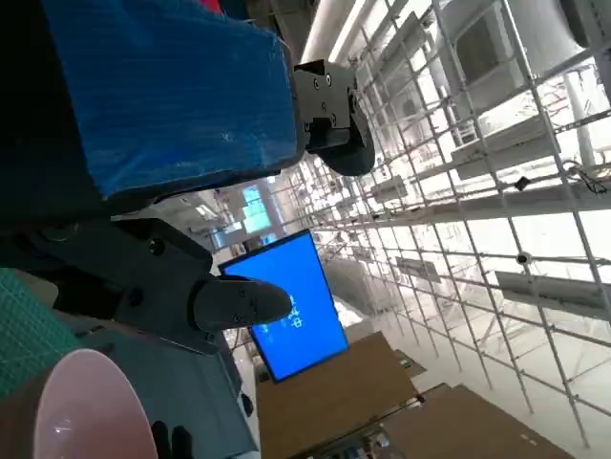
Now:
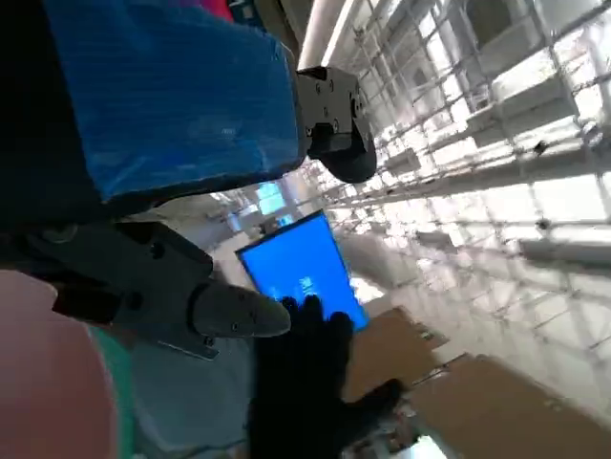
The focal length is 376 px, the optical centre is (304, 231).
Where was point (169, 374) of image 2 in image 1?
[141, 389]
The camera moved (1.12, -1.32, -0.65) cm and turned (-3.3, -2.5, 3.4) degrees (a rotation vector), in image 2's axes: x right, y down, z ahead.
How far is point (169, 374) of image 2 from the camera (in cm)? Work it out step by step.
Same point in image 1: (141, 389)
Lens distortion: small
Corrected for the turn = (141, 389) rotated by (3.3, 2.5, -3.4) degrees = (172, 370)
Disparity in y = 370 - 374 = -4 px, too small to triangulate
Depth by eye: about 112.9 cm
